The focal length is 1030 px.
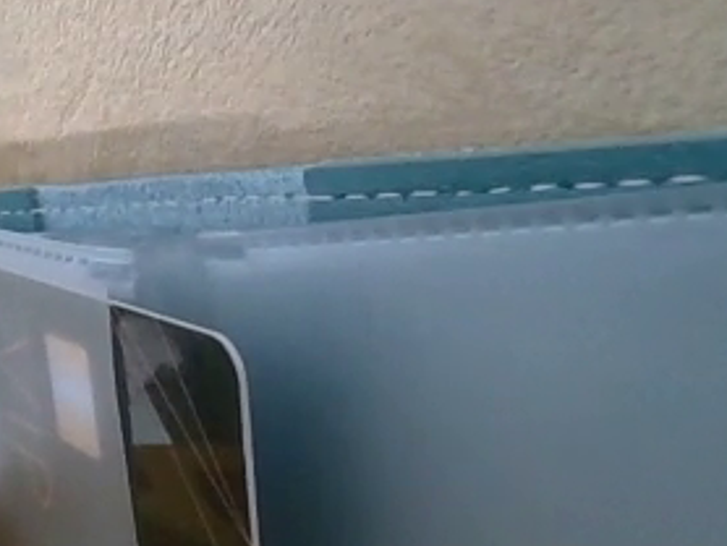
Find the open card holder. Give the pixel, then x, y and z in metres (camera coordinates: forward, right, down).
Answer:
(600,539), at (0.069, 0.015, 0.017)

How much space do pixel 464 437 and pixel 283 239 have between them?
0.81 inches

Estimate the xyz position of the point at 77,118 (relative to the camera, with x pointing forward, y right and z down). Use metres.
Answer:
(0.106, -0.030, -0.016)

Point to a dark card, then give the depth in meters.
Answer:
(197, 539), 0.086 meters

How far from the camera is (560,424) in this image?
69mm

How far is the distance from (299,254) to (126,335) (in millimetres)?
17

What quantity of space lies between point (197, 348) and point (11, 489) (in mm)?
42

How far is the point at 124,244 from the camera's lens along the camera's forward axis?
0.090 m

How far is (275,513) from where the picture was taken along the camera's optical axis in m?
0.088

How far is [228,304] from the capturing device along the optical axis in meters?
0.084

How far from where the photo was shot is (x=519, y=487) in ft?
0.237

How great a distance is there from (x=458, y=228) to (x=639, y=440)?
0.058 feet

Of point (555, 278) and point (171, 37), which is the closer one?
point (555, 278)

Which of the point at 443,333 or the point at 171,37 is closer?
the point at 443,333

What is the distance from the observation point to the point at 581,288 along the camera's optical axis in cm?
6.6

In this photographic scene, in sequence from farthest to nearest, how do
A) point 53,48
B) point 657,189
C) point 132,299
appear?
point 53,48 → point 132,299 → point 657,189

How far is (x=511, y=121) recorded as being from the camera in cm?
7.4

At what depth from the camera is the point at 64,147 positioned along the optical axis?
0.357 ft

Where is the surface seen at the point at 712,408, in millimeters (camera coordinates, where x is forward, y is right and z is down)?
(62, 19, 8)
